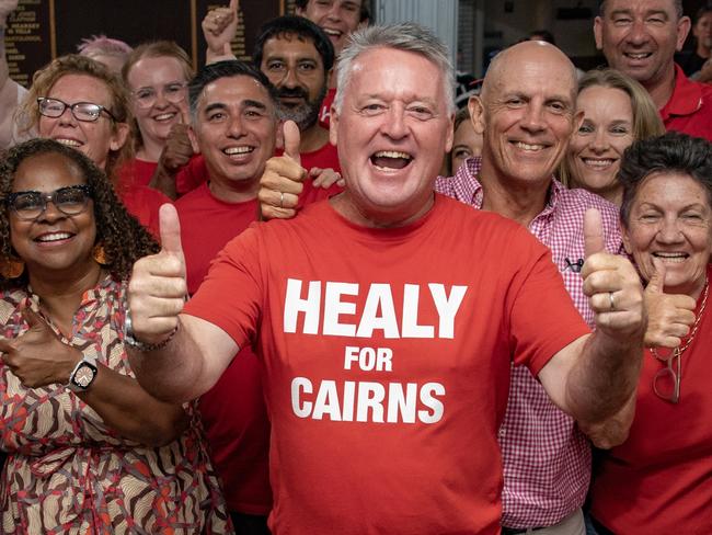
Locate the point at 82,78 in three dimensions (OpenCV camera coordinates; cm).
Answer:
(-90, -63, 330)

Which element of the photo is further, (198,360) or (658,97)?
(658,97)

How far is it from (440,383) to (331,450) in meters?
0.25

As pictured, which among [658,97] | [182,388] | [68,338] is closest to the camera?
[182,388]

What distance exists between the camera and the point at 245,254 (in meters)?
2.03

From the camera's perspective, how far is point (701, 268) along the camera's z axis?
2467 millimetres

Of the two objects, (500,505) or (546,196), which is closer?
(500,505)

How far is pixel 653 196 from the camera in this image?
2490 millimetres

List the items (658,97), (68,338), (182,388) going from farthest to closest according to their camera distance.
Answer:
(658,97) > (68,338) > (182,388)

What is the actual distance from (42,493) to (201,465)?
1.29 feet

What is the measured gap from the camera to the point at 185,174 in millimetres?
3754

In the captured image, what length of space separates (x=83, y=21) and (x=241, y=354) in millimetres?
2874

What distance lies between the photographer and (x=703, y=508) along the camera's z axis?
2402 millimetres

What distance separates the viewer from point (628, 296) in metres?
1.60

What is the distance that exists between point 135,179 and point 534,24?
4.78 meters

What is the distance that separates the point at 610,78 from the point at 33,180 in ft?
6.13

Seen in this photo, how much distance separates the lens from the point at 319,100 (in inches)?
151

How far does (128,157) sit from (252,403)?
1.11 metres

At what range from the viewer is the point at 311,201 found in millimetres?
3094

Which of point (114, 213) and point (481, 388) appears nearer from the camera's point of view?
point (481, 388)

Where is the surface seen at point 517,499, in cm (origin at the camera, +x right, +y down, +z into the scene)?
(38, 54, 234)

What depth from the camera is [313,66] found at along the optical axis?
3936mm

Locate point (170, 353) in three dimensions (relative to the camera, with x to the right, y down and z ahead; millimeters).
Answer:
(-323, 149, 1734)
